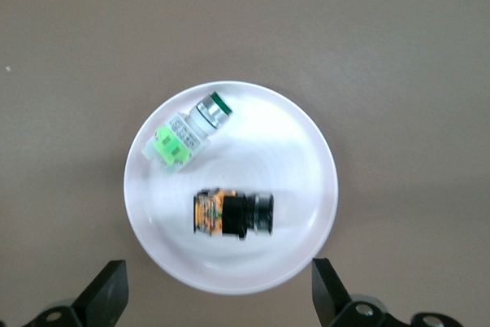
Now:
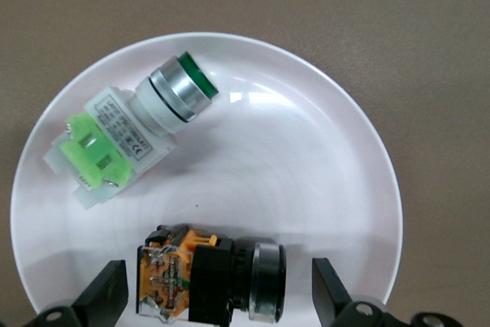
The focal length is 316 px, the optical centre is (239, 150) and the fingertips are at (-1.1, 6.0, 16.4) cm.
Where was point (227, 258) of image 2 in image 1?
[241, 201]
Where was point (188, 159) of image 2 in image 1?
[218, 149]
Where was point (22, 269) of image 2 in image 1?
[130, 214]
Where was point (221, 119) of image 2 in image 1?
[235, 127]
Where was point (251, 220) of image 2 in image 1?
[255, 183]
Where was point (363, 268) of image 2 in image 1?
[318, 207]
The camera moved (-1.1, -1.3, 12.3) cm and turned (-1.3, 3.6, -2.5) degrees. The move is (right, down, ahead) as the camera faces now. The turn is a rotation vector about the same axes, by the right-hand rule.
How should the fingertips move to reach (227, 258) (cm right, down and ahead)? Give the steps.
Match in image 1: (241, 201)
Lens distortion: small
With the camera's turn undone = (241, 201) rotated by (1.3, -3.6, 2.5) degrees = (219, 193)
Parallax in y = 193 - 258 = -65 px
Pixels from centre = 193 - 150 = 43 px
Depth = (focal length · move down - pixels from centre · move ahead) / parallax = (316 · (-1.3) - 43 · 12.3) / (-65) = (-410.8 - 528.9) / (-65) = -939.7 / (-65) = 14.5 cm
Right of the camera = (x - centre x) · depth / focal length = (227 - 239) · 14.5 / 316 = -0.6 cm
Down from the camera = (y - centre y) · depth / focal length = (258 - 150) · 14.5 / 316 = 5.0 cm
Offset = (right, down, depth) - fingertips = (-0.6, 5.0, 14.5) - (-1.1, 6.0, 16.4) = (0.5, -1.0, -1.9) cm
Between the fingers? maybe
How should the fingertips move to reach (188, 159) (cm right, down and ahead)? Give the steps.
Match in image 1: (218, 149)
Lens distortion: small
With the camera's turn undone = (218, 149) rotated by (1.3, -3.6, 2.5) degrees = (198, 140)
Parallax in y = 140 - 159 = -19 px
Pixels from centre = 140 - 150 = -10 px
Depth = (focal length · move down - pixels from centre · move ahead) / parallax = (316 · (-1.3) - (-10) · 12.3) / (-19) = (-410.8 - (-123)) / (-19) = -287.8 / (-19) = 15.1 cm
Right of the camera = (x - centre x) · depth / focal length = (188 - 239) · 15.1 / 316 = -2.4 cm
Down from the camera = (y - centre y) · depth / focal length = (159 - 150) · 15.1 / 316 = 0.4 cm
Offset = (right, down, depth) - fingertips = (-2.4, 0.4, 15.1) - (-1.1, 6.0, 16.4) = (-1.3, -5.6, -1.3) cm
Between the fingers? no
